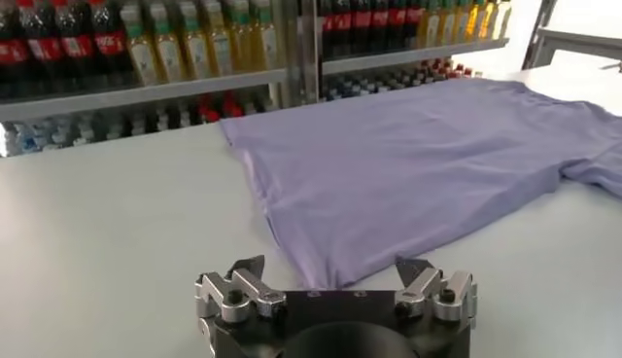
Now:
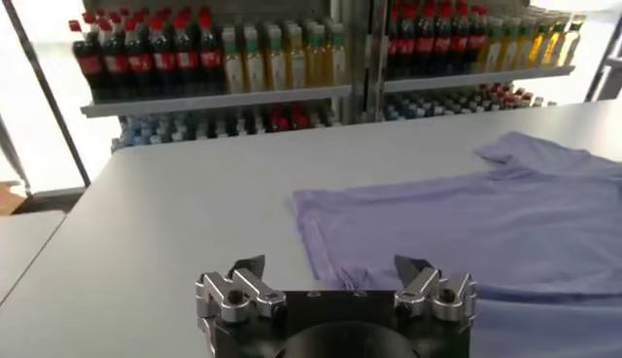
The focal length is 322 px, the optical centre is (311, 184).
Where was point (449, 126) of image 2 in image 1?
[397, 100]
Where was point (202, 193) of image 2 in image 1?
[65, 225]
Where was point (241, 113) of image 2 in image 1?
[163, 109]
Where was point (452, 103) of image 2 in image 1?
[396, 83]
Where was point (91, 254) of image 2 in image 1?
out of view
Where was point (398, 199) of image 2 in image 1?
[348, 204]
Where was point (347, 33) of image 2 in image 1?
[277, 9]
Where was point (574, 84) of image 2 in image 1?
[510, 55]
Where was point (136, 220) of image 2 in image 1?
out of view
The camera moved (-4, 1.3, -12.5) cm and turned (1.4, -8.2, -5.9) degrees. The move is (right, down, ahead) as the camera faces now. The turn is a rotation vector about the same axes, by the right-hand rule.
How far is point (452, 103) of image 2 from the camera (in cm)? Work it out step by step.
In image 1: (396, 83)
Lens distortion: small
With the camera's turn undone = (396, 83) rotated by (-1.4, 8.2, 5.9) degrees = (457, 99)
Parallax in x = 457 - 452 = 5 px, too small to triangulate
Depth by eye: about 140.5 cm
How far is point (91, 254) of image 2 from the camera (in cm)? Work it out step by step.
In image 1: out of view, so can't triangulate
Depth by eye: about 36.7 cm
